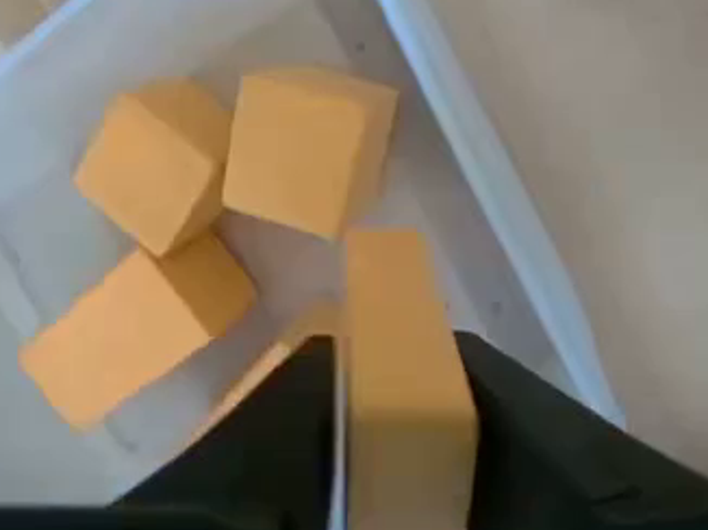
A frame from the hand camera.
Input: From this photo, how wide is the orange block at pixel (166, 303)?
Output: approximately 28 millimetres
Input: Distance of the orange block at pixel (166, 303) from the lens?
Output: approximately 174 millimetres
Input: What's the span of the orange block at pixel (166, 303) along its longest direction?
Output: approximately 66 millimetres
